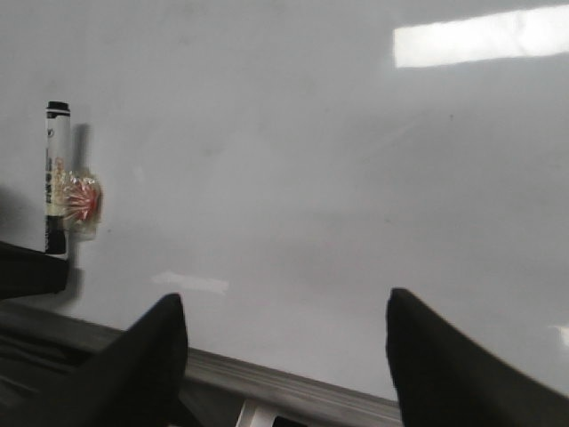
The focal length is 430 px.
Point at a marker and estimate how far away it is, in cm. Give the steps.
Location: (58, 126)
Endpoints: (56, 254), (58, 101)
Size in pixels = sqrt((58 - 56)^2 + (254 - 101)^2) = 153 px
Physical size: about 10.9 cm
Depth = focal length * physical size / size in pixels = 430 * 10.9 / 153 = 30.6 cm
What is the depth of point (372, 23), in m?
0.249
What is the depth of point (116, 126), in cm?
31.9
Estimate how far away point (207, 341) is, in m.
0.280
